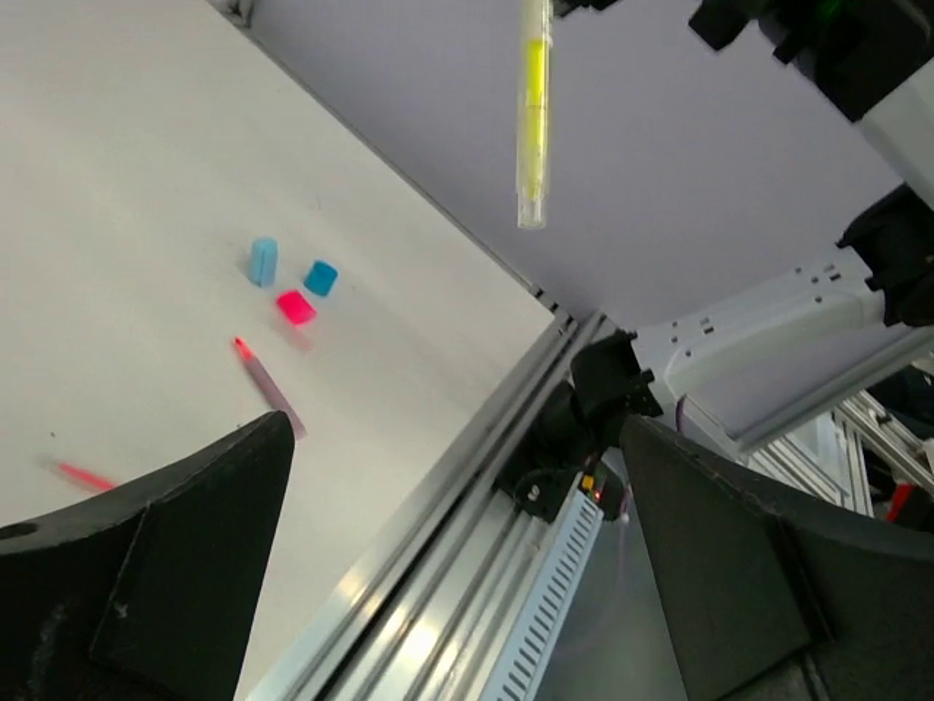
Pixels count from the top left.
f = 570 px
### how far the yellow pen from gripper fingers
About 8.8 cm.

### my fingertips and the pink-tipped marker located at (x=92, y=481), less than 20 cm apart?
No.

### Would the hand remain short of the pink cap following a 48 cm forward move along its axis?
No.

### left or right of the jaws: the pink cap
Left.

